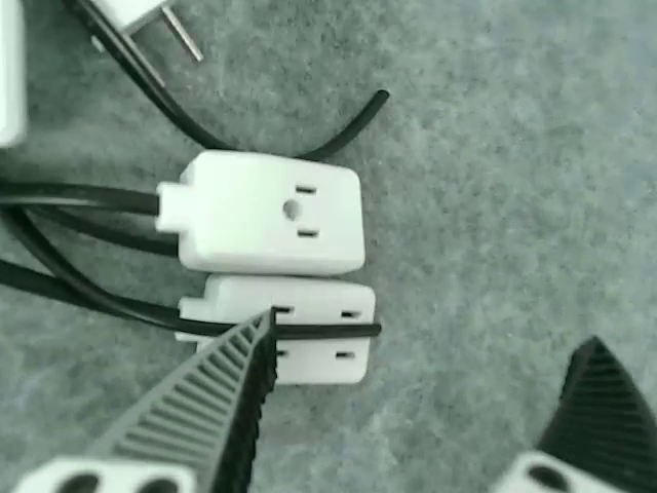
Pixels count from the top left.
Give three numbers, x, y, z, in cm: the position of the plug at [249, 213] relative to the camera, with axes x right, y down, z forward.
[-1.9, -0.8, 11.2]
